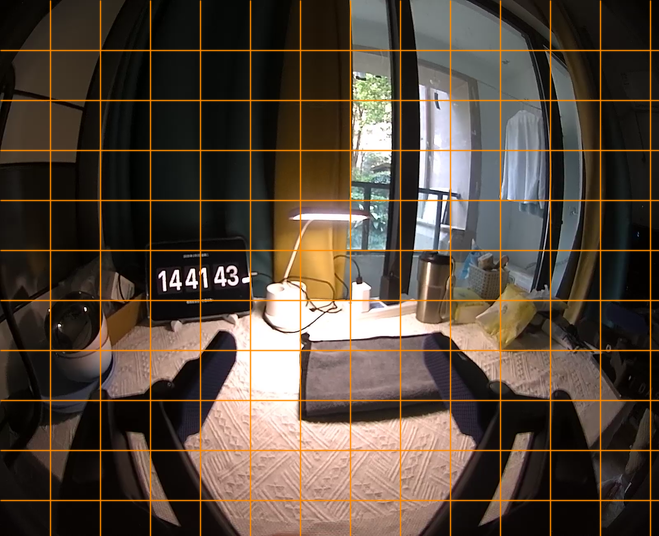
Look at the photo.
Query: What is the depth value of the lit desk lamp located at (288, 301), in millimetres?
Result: 540 mm
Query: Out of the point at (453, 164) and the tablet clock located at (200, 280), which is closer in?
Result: the tablet clock located at (200, 280)
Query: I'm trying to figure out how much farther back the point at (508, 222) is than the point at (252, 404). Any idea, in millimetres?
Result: 1856 mm
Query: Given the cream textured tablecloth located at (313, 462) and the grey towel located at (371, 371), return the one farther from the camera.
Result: the grey towel
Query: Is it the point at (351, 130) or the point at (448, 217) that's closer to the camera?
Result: the point at (351, 130)
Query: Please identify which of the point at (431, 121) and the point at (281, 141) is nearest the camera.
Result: the point at (281, 141)
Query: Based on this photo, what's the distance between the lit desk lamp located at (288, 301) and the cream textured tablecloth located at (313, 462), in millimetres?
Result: 357 mm
